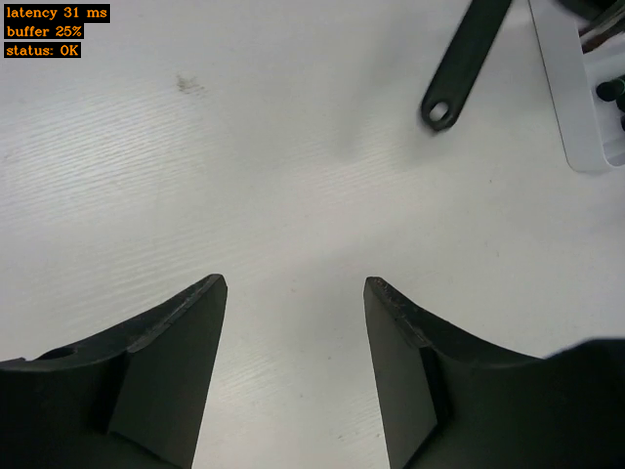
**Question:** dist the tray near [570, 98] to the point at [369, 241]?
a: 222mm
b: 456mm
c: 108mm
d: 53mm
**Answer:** a: 222mm

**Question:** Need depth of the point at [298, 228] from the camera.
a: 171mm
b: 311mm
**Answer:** b: 311mm

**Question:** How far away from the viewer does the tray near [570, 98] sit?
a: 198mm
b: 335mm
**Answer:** b: 335mm

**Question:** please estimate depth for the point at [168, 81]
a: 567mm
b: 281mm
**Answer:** b: 281mm

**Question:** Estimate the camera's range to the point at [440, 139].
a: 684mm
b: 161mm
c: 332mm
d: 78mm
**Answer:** c: 332mm

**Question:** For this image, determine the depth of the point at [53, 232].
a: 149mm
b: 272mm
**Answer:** b: 272mm

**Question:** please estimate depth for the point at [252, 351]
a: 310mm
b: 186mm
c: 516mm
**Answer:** a: 310mm

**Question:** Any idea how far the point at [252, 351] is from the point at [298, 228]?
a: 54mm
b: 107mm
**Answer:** b: 107mm

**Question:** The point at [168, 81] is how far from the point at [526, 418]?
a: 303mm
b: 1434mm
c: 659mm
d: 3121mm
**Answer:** a: 303mm

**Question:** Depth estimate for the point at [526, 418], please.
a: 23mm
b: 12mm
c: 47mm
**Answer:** c: 47mm

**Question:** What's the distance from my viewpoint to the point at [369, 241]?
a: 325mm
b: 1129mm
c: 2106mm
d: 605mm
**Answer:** a: 325mm

